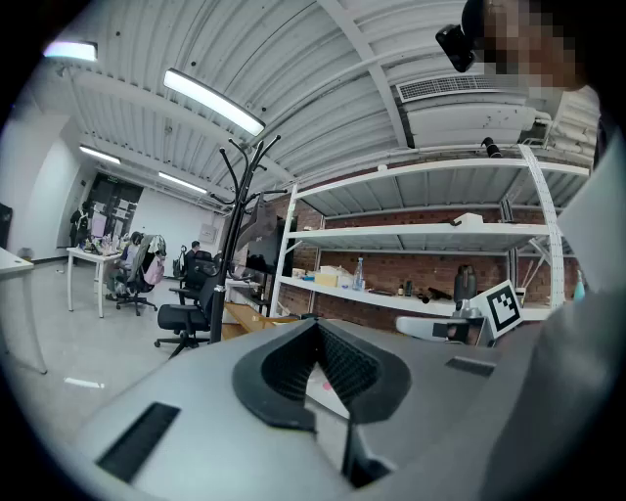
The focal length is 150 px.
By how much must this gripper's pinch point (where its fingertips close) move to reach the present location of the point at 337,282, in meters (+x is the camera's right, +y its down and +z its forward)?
(0.179, 0.202, 0.991)

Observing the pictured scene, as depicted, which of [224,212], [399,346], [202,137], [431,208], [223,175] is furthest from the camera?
[224,212]

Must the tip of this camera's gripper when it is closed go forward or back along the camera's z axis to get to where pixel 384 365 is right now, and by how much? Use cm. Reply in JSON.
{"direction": "back", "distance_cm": 5.7}

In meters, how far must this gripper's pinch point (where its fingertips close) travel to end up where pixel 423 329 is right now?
0.158

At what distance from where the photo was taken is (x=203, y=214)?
161.02 inches

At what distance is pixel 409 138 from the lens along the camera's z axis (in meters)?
1.300

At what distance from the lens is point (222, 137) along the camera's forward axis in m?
1.626

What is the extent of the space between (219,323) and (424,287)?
152.9cm

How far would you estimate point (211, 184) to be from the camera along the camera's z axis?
313.1 cm

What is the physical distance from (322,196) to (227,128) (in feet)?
5.939

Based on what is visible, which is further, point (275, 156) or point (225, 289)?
point (275, 156)

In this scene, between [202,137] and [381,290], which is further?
[202,137]

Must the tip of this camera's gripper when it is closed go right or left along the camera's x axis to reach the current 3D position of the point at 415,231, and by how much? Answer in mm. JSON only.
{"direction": "right", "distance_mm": 566}

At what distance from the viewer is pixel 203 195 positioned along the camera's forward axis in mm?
3453

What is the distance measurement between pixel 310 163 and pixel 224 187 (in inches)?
99.64

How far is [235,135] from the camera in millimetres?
1737

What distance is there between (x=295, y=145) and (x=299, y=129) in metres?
0.303

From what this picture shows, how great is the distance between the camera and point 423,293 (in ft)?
3.707

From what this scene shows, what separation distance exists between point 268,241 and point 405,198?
1.696 m

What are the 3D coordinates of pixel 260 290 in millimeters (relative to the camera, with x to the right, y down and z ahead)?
(-704, 551, 1868)

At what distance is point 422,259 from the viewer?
118.7 cm

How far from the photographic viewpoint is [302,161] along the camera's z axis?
7.494 feet

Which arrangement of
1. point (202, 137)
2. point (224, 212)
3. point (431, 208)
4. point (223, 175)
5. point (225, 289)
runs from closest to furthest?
point (225, 289)
point (431, 208)
point (202, 137)
point (223, 175)
point (224, 212)

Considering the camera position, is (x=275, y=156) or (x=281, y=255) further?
(x=275, y=156)

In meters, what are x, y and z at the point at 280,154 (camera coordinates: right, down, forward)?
(-0.545, -1.562, 2.151)

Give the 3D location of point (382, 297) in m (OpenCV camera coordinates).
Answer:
(0.388, 0.274, 0.758)

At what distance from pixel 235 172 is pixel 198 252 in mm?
1815
